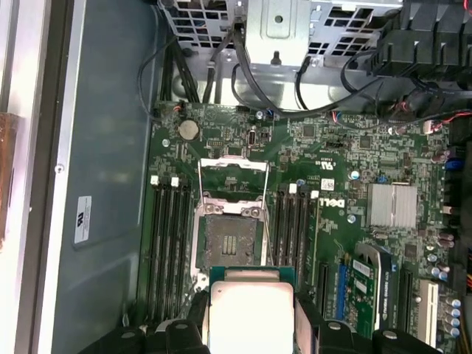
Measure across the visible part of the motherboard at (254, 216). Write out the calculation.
Real size ≈ 30.7 cm
Opposite edges: (145, 205), (453, 238)
Size in pixels = √((453 − 145)² + (238 − 205)²) = 310 px
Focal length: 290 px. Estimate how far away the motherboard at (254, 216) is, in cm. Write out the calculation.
Depth = focal length × real size / size in pixels = 290 × 30.7 / 310 = 28.7 cm
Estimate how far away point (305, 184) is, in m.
0.297
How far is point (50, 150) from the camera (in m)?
0.153
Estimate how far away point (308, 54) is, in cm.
31.1
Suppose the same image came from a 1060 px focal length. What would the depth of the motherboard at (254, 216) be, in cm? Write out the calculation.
Depth = focal length × real size / size in pixels = 1060 × 30.7 / 310 = 105.0 cm
